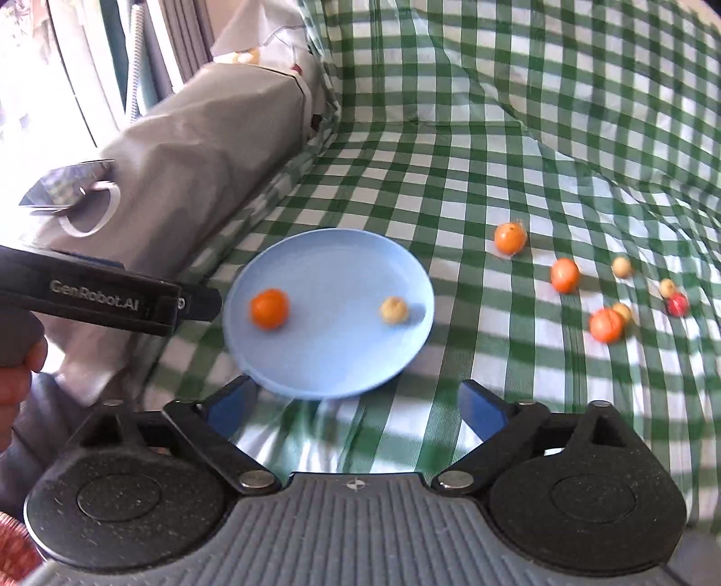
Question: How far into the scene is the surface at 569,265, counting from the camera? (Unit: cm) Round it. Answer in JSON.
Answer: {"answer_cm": 31}

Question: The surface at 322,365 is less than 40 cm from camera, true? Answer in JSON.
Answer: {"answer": true}

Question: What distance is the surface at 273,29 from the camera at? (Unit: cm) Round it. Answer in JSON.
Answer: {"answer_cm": 50}

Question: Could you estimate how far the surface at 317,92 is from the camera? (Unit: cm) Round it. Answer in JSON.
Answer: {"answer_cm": 49}

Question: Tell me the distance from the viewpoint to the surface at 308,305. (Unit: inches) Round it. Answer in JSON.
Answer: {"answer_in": 13}

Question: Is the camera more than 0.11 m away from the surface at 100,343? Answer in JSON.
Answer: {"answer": true}

